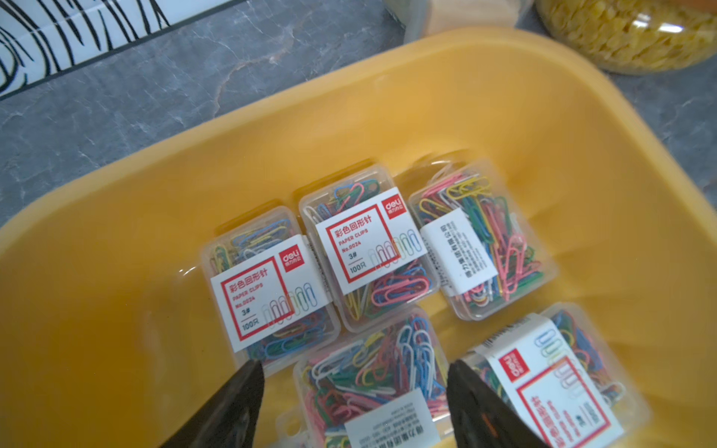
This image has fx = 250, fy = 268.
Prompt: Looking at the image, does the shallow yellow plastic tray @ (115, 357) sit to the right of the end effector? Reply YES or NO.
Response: NO

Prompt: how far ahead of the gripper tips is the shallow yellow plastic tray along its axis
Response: Still 15 millimeters.

